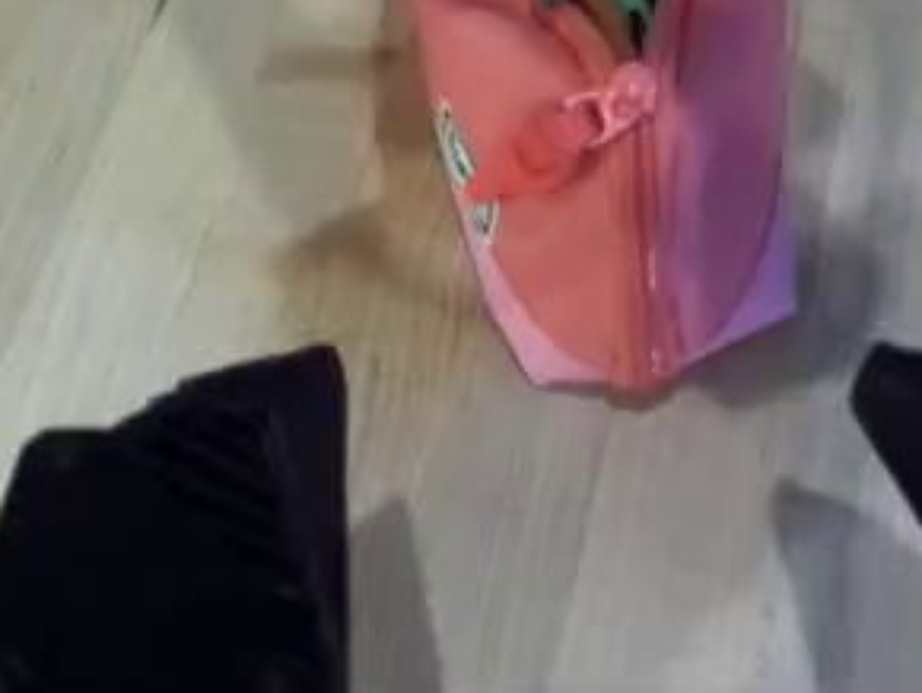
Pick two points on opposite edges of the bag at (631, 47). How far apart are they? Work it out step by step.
Actual size ≈ 9.2 cm
Edge pixels: (420, 53), (783, 44)
Size in the image = √((783 - 420)² + (53 - 44)²) = 363 px
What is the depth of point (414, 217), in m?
0.355
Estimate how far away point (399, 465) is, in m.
0.322
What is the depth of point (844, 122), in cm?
34.3
